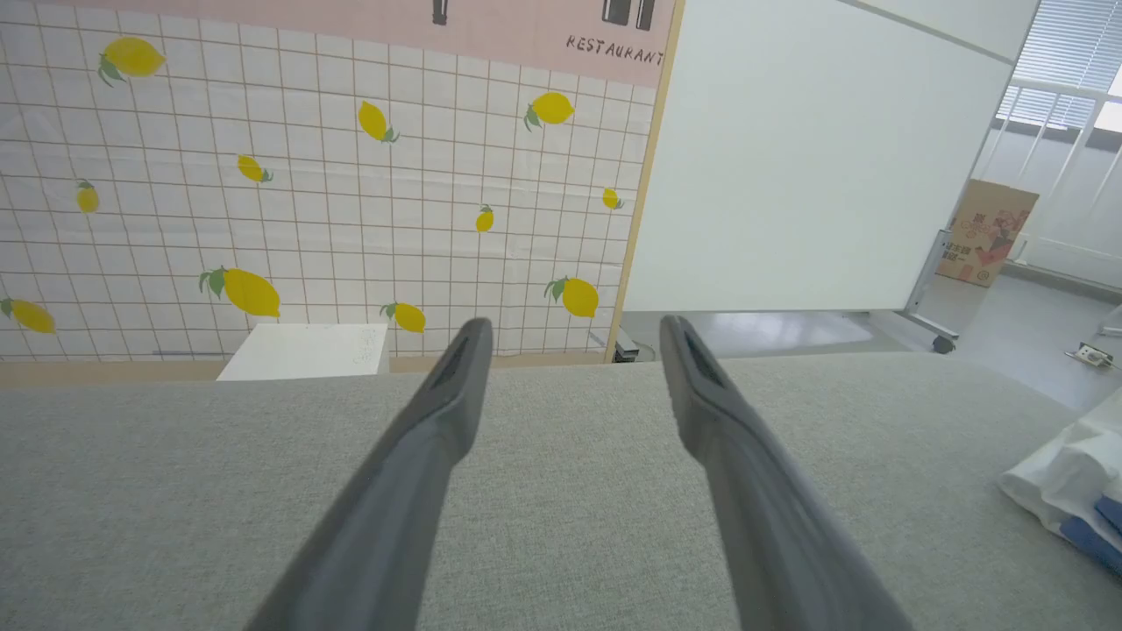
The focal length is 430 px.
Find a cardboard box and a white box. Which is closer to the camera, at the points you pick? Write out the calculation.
Cardboard box: pixel (987, 233), depth ≈ 216.1 cm
White box: pixel (306, 350), depth ≈ 71.8 cm
Compare the depths: 71.8 < 216.1
Answer: white box
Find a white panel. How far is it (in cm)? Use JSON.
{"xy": [807, 159], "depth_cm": 110.9}
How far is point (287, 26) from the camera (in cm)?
59.0
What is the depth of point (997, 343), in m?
1.543
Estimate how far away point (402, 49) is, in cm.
63.9
